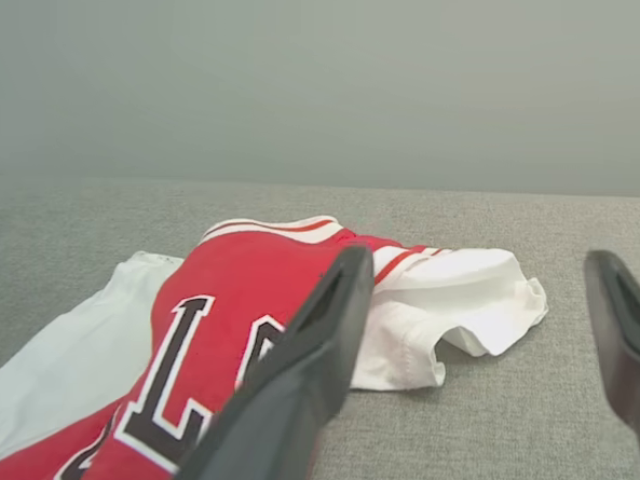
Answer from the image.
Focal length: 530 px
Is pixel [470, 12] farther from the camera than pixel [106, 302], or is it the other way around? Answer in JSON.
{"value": "pixel [470, 12]"}

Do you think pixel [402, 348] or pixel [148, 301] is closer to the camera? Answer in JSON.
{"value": "pixel [402, 348]"}

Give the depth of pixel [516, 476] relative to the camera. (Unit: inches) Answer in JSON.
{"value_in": 7.8}

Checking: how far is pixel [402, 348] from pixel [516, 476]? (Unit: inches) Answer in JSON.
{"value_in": 2.8}

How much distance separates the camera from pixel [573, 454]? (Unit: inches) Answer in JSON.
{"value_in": 7.8}

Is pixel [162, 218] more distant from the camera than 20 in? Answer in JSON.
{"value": false}

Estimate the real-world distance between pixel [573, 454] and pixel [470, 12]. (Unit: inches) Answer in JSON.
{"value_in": 18.4}

